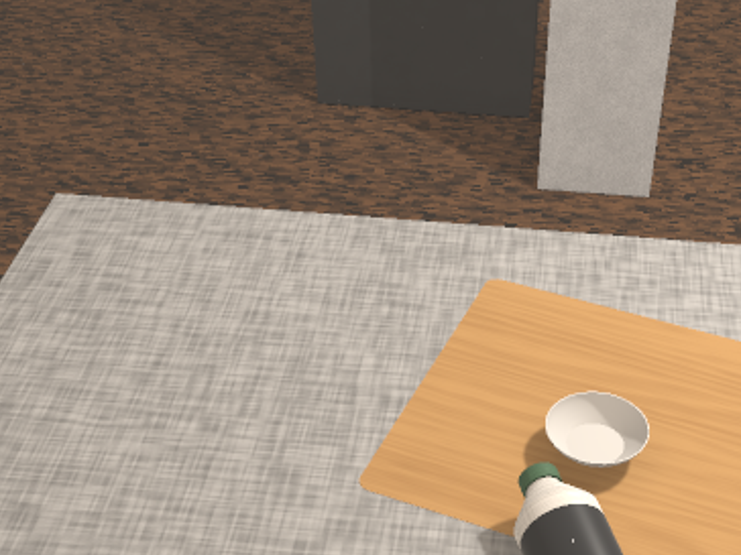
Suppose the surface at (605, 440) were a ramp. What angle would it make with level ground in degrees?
1
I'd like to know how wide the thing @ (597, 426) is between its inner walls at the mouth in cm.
7.8
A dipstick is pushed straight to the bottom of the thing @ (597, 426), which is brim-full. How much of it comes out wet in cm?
1.8
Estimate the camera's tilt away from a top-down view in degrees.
53
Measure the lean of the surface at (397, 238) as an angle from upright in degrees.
90
